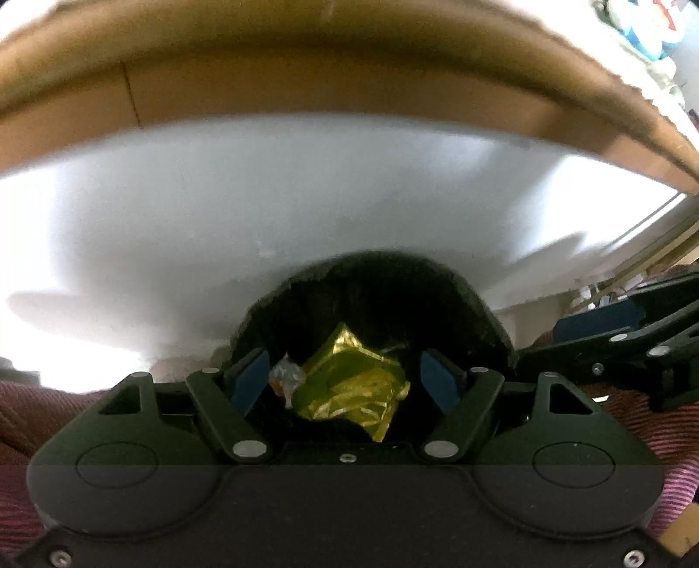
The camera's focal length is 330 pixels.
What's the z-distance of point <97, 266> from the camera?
Point <97, 266> sits about 0.209 m away.

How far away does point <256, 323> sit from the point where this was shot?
0.272 m, roughly.

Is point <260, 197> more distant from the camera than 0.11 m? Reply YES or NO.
YES

